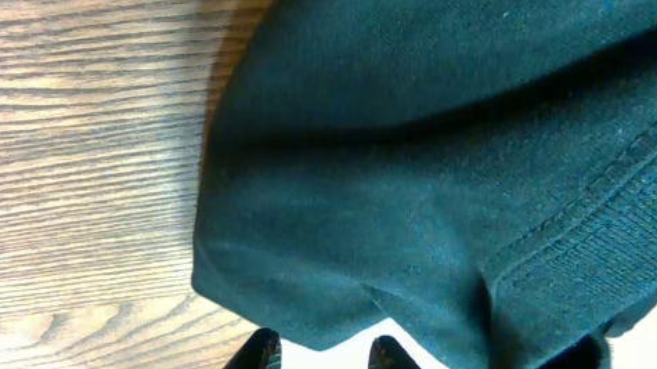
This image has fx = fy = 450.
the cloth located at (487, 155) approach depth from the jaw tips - 2 in
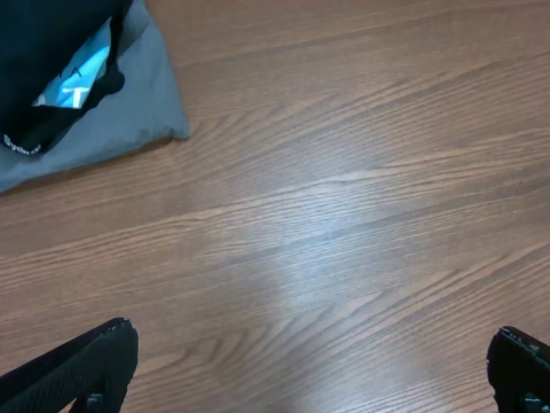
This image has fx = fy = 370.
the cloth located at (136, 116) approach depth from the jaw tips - 15 in
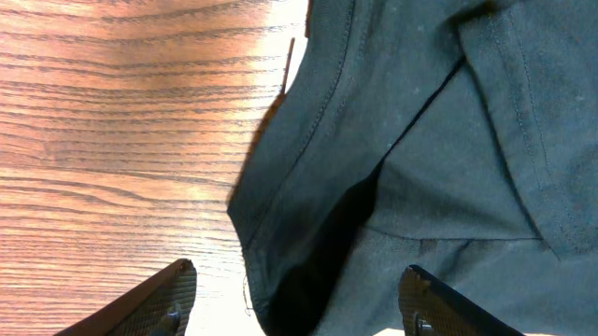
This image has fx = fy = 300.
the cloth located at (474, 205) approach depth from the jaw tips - 3 in
